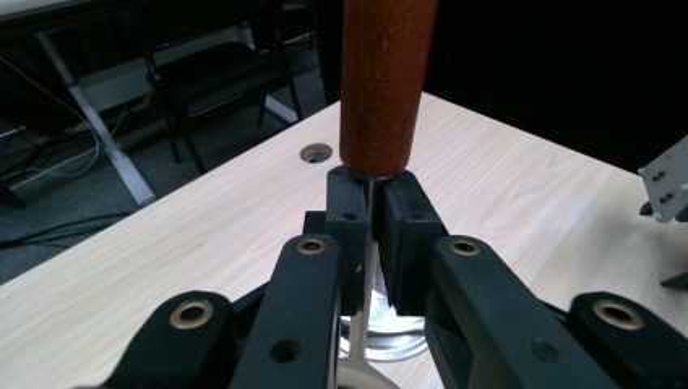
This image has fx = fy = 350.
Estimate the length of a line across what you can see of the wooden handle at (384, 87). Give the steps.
Physical size ≈ 2.0 cm
Edges: (342, 86), (420, 89)
Size in pixels = √((420 - 342)² + (89 - 86)²) = 78 px
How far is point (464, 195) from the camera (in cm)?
44.8
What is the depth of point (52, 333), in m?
0.350
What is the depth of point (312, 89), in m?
2.029
